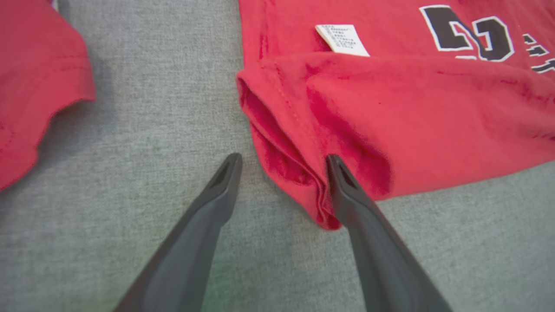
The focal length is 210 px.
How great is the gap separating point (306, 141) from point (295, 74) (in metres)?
0.033

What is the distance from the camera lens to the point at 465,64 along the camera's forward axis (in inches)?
5.08

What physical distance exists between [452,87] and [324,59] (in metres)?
0.088

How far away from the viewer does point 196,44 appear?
110mm

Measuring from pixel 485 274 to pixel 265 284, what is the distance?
0.131 meters

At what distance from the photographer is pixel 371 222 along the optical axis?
68 mm

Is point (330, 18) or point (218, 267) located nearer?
point (218, 267)

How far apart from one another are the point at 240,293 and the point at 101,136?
0.089 metres

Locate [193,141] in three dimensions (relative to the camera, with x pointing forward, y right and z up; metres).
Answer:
(0.096, -0.038, 0.003)

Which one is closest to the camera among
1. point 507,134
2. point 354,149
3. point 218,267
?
point 218,267

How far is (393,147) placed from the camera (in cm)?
10.4

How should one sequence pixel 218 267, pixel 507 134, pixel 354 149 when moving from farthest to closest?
1. pixel 507 134
2. pixel 354 149
3. pixel 218 267

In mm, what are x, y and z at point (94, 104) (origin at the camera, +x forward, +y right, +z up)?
(91, -81, 19)

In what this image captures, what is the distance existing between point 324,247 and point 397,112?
8.0 centimetres

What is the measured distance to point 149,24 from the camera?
4.22 inches

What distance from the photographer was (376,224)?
2.63 inches

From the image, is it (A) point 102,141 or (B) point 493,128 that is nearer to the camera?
(A) point 102,141

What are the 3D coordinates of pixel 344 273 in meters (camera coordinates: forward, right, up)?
(0.098, 0.031, -0.059)

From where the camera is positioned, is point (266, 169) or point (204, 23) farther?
point (204, 23)

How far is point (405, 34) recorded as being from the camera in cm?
14.4

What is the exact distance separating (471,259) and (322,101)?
12.5cm

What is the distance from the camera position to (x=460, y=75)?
5.03 inches

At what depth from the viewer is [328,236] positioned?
0.099 m
